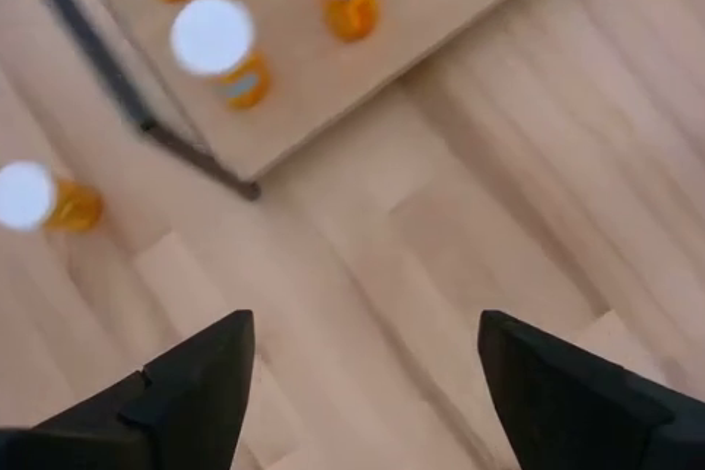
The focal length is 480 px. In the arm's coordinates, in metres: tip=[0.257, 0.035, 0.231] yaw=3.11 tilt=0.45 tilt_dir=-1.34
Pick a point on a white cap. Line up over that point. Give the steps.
White cap: at (212, 25)
Where the gripper would land: (384, 297)
Error right in the image ≈ -0.093 m
Error up in the image ≈ 0.151 m
Image right, in the arm's axes = (cos(yaw), sin(yaw)) = (cos(3.11), sin(3.11)) = (-1.000, 0.032)
Image up, in the arm's axes = (-sin(yaw), cos(yaw)) = (-0.032, -1.000)
Move = error right × image right + error up × image up = -0.093 × (-1.000, 0.032) + 0.151 × (-0.032, -1.000) = (0.088, -0.154) m
New position = tip + move = (0.257, 0.035) + (0.088, -0.154) = (0.345, -0.119) m
Distance to move = √(0.088² + (-0.154)²) = 0.177 m
Already lined up (within 0.02 m)? 0.177 ≥ 0.02, so no
